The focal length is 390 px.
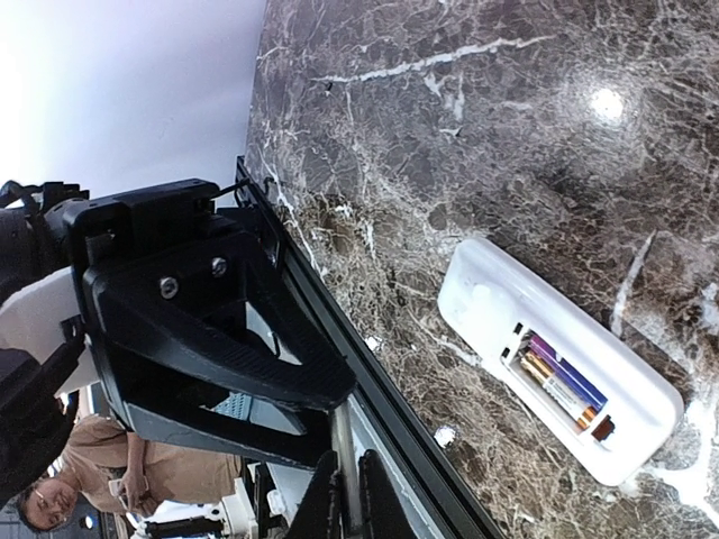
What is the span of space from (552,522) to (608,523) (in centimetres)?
3.5

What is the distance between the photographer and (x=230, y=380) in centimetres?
9.7

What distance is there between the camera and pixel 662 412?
0.10 m

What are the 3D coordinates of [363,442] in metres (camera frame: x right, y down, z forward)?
(0.013, 0.152, 0.316)

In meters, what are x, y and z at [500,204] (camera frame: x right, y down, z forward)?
(0.075, -0.032, 0.179)

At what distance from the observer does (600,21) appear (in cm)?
11.2

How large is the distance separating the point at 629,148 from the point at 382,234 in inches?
7.18

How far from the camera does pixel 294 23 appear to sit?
39.9 centimetres

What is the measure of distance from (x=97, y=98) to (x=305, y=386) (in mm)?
660

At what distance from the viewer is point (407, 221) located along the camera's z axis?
0.818 feet

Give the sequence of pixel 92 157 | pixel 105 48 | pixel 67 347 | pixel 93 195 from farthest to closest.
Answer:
1. pixel 93 195
2. pixel 92 157
3. pixel 105 48
4. pixel 67 347

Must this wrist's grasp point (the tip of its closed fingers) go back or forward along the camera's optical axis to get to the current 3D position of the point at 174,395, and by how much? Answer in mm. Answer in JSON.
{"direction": "forward", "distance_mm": 30}

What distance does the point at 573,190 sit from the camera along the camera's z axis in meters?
0.14

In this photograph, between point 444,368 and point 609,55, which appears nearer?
point 609,55

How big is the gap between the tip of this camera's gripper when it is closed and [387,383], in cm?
19.9

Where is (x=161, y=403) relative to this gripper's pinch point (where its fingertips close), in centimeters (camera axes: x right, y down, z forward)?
(-6.6, -0.5, 2.5)

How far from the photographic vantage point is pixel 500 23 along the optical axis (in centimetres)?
15.8

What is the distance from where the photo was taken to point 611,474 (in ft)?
0.36

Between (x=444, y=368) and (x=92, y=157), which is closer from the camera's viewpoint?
(x=444, y=368)

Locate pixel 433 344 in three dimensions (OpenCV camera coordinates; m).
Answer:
(0.053, 0.046, 0.235)

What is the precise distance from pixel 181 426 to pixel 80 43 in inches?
25.81

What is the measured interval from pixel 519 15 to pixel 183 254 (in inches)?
7.28

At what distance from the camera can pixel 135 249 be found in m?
0.12

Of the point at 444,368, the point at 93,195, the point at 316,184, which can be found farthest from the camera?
the point at 93,195

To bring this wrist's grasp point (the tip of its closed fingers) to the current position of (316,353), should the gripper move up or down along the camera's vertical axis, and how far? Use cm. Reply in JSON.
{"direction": "up", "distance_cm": 2.8}

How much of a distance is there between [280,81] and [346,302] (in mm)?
312

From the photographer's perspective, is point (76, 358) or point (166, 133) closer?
point (76, 358)
